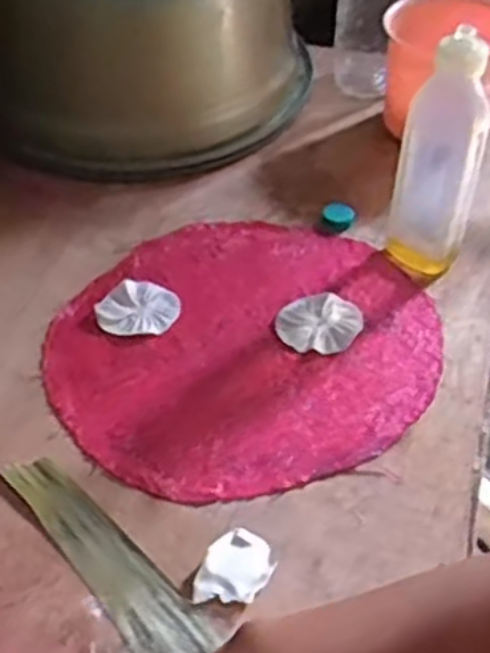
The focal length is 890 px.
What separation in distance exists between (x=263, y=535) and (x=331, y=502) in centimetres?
6.2

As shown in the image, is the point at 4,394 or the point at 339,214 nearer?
the point at 4,394

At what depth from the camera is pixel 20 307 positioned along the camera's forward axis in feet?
2.776

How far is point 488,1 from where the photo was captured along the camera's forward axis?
0.981 meters

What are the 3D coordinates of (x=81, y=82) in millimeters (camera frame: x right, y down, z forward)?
(-172, -254, 958)

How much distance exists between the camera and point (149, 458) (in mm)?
704

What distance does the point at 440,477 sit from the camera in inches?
27.32

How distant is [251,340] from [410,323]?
14.7 cm

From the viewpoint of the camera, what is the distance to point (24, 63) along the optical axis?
0.952 m

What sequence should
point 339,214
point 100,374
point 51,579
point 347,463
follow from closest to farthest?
point 51,579
point 347,463
point 100,374
point 339,214

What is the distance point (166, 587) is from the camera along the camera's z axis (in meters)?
0.615

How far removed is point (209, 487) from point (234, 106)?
0.485 meters

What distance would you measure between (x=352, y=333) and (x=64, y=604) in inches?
14.08

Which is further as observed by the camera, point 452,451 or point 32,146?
point 32,146

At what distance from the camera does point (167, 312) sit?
831 mm

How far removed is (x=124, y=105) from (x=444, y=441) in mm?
498

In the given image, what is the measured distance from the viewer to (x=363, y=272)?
87.1cm

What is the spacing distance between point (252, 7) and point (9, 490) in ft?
1.935

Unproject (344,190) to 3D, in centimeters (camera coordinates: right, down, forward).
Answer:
(10.7, -14.5, 98.2)

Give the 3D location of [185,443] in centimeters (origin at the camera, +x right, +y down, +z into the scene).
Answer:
(-4.9, 9.6, 71.9)

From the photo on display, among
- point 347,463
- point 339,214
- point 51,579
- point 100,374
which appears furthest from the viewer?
point 339,214

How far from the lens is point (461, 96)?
0.774m

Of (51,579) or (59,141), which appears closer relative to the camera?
(51,579)
